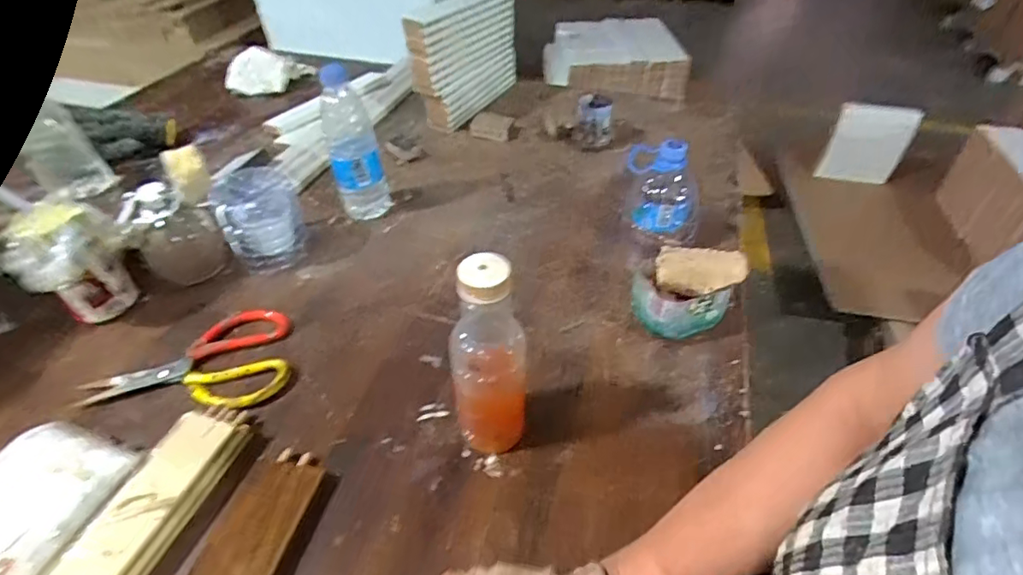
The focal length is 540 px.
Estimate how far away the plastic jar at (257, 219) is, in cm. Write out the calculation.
Edges: (237, 170), (287, 267)
Physical span ≈ 14.7 cm
Span in pixels = √((287 − 237)² + (267 − 170)²) = 109 px
Depth = focal length × physical span / span in pixels = 540 × 14.7 / 109 = 72.8 cm
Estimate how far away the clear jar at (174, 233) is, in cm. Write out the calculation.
Edges: (140, 185), (204, 281)
Physical span ≈ 14.4 cm
Span in pixels = √((204 − 140)² + (281 − 185)²) = 115 px
Depth = focal length × physical span / span in pixels = 540 × 14.4 / 115 = 67.6 cm
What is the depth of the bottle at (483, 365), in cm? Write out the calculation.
Edges: (488, 251), (487, 454)
Physical span ≈ 17.6 cm
Span in pixels = √((488 − 487)² + (454 − 251)²) = 203 px
Depth = focal length × physical span / span in pixels = 540 × 17.6 / 203 = 46.8 cm
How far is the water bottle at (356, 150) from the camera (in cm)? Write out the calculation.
Edges: (331, 63), (370, 219)
Physical span ≈ 22.7 cm
Span in pixels = √((370 − 331)² + (219 − 63)²) = 161 px
Depth = focal length × physical span / span in pixels = 540 × 22.7 / 161 = 76.1 cm
